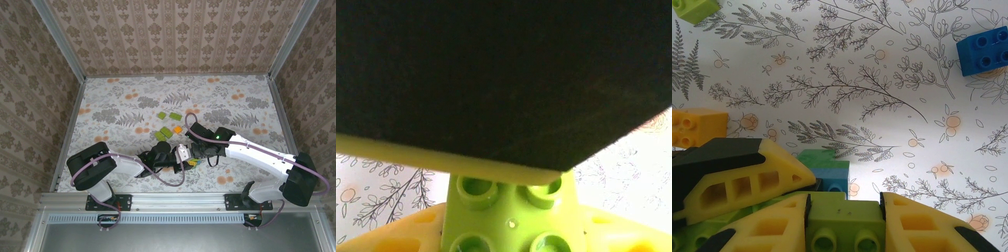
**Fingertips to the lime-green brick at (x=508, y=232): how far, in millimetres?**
25 mm

